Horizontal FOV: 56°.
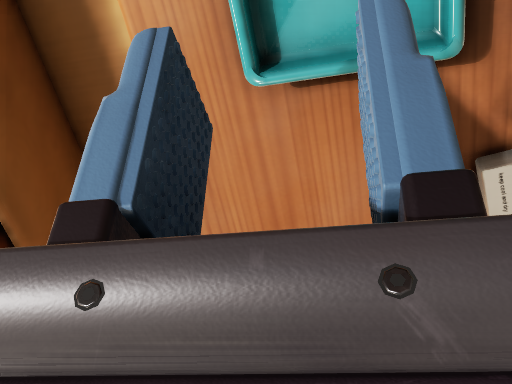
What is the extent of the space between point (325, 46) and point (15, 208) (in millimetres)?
323

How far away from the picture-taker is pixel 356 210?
23.5cm

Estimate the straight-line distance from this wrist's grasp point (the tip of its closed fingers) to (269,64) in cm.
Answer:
6.8

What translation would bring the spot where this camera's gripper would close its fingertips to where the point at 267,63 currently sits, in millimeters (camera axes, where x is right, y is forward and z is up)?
(0, 66, 20)

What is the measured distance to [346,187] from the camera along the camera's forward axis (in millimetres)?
229

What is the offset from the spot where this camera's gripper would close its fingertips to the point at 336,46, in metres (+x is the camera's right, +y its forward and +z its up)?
(0.026, 0.061, 0.025)

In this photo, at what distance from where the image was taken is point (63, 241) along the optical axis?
83mm

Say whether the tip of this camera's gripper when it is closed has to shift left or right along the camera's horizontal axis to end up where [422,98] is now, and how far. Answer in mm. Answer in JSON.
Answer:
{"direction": "right", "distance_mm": 25}

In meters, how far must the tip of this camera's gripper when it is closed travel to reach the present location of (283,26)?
0.068

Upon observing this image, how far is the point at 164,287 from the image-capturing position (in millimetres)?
68

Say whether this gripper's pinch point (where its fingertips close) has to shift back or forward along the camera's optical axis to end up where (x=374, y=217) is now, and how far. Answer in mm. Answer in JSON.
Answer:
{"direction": "back", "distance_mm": 28}

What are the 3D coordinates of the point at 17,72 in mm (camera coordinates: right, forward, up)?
(-209, 425, 105)

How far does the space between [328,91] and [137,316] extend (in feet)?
0.514

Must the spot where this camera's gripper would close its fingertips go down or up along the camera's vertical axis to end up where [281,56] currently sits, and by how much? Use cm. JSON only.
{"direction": "up", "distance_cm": 2.2}

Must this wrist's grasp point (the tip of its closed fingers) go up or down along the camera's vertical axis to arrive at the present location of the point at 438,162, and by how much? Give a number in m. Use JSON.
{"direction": "down", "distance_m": 0.027}

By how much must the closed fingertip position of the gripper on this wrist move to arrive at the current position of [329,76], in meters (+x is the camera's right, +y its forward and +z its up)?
(0.023, 0.056, 0.012)

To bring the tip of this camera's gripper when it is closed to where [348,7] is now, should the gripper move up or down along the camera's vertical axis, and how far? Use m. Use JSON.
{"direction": "up", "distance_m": 0.037}

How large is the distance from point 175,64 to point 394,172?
6.2 centimetres

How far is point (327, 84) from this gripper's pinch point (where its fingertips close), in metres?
0.080

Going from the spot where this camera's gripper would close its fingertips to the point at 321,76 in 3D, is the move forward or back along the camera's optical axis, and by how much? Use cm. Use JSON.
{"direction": "forward", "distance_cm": 5.6}
